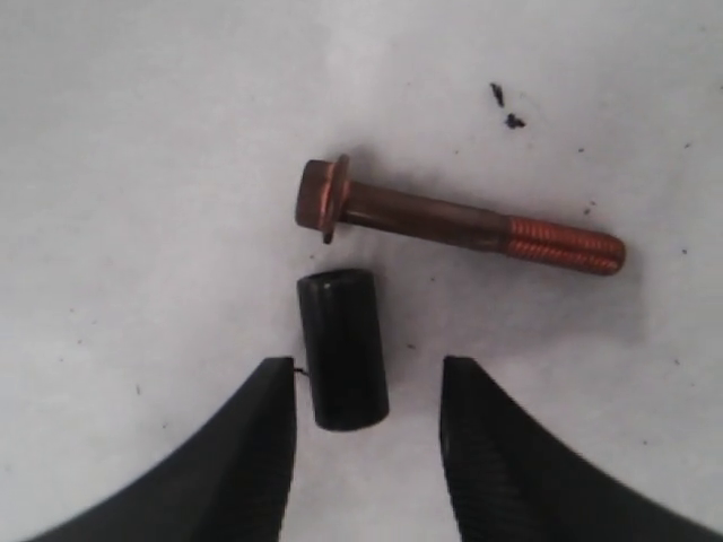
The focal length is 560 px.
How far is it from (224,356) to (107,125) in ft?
0.208

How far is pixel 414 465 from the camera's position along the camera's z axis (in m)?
0.144

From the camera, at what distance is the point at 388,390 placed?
5.58 inches

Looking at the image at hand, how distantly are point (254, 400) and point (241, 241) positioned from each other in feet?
0.173

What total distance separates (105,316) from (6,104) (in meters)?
0.057

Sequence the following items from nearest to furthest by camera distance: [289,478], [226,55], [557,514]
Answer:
[557,514]
[289,478]
[226,55]

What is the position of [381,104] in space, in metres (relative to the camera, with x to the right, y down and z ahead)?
(0.005, -0.034, 0.133)

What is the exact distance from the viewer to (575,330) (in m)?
0.138

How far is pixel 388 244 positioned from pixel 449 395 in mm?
43

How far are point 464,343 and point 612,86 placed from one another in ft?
0.231

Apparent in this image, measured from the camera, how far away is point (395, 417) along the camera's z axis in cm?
14.3

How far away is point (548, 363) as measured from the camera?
140mm

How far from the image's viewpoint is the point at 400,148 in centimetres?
13.4

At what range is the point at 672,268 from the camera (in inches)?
5.35

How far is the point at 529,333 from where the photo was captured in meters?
0.139

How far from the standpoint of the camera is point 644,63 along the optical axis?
5.13 inches

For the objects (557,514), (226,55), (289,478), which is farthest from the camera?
(226,55)

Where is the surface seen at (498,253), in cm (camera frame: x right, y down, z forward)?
(3.3, 0.2, 13.6)

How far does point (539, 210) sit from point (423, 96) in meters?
0.039

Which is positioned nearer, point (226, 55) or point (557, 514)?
point (557, 514)

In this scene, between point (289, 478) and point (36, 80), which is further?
point (36, 80)

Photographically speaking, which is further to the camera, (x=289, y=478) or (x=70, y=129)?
(x=70, y=129)

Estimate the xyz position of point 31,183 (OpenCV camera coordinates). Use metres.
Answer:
(-0.081, -0.016, 0.138)
